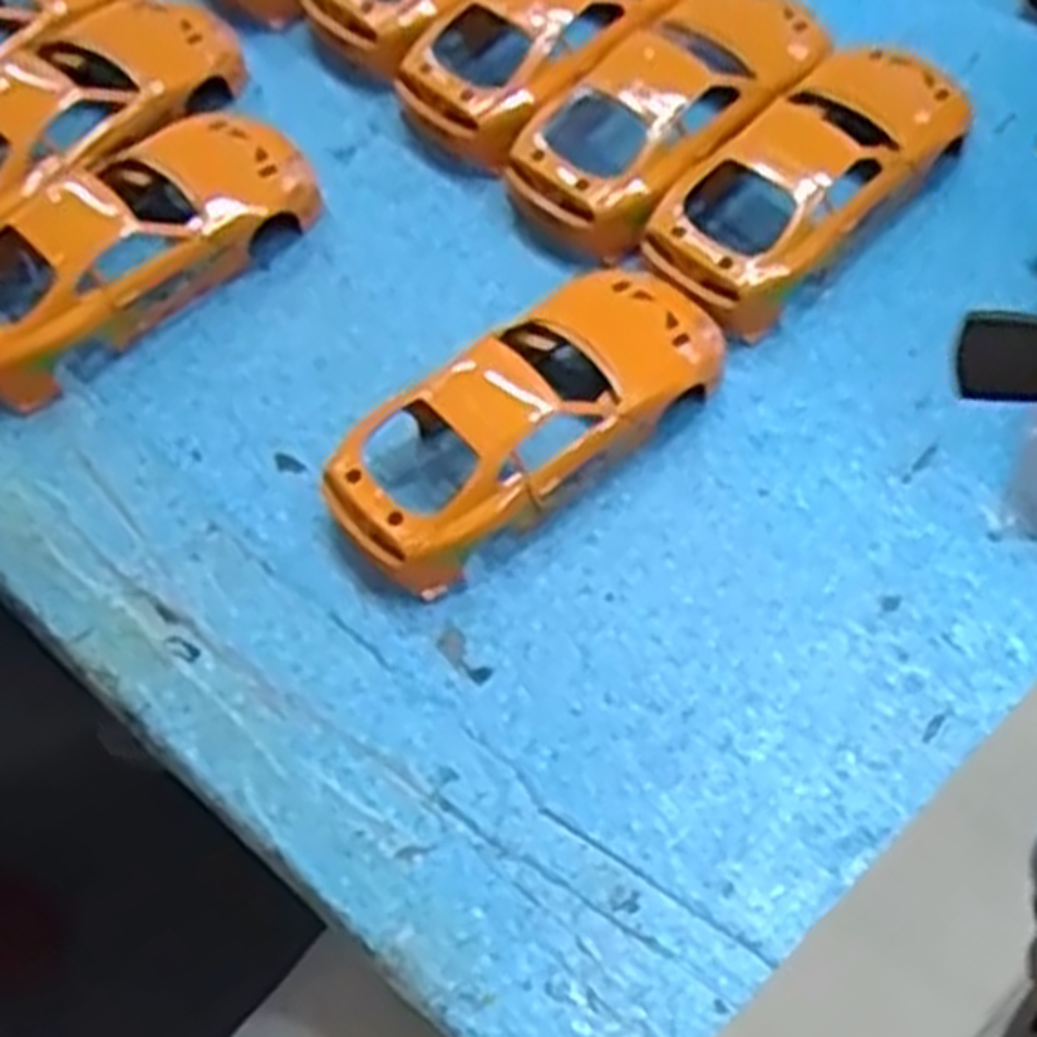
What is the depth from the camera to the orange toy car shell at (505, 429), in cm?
42.2
